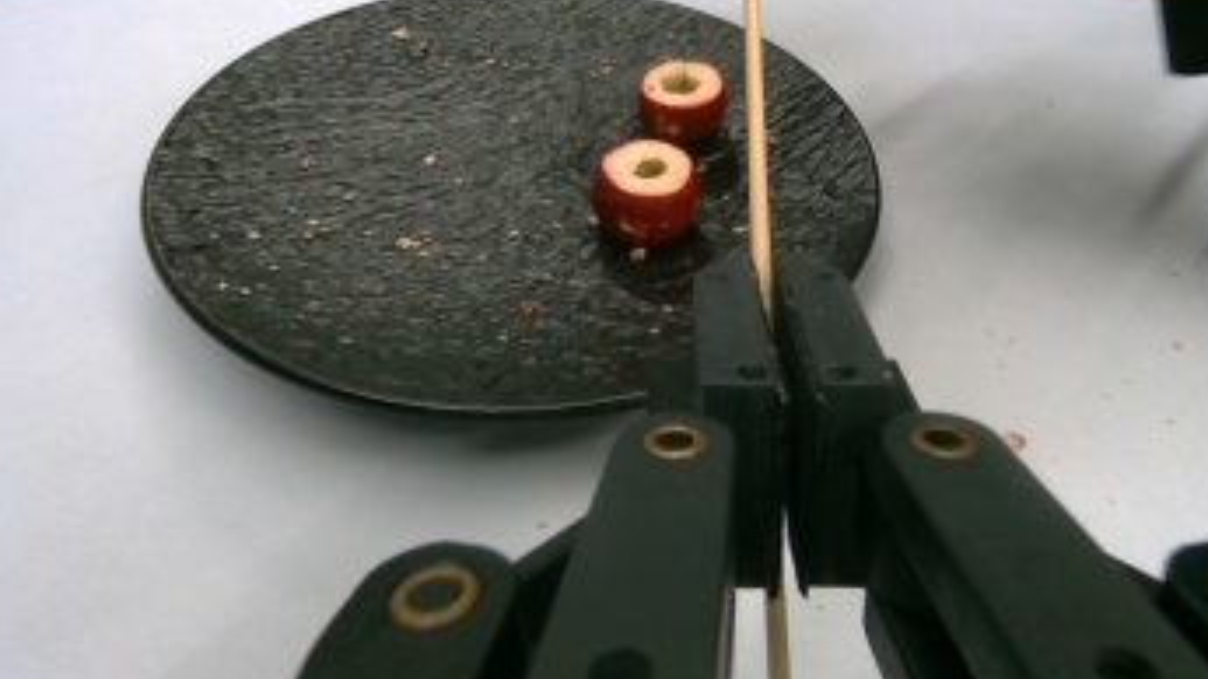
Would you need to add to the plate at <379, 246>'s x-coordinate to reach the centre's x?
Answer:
yes
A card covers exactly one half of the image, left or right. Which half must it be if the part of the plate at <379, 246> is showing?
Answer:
right
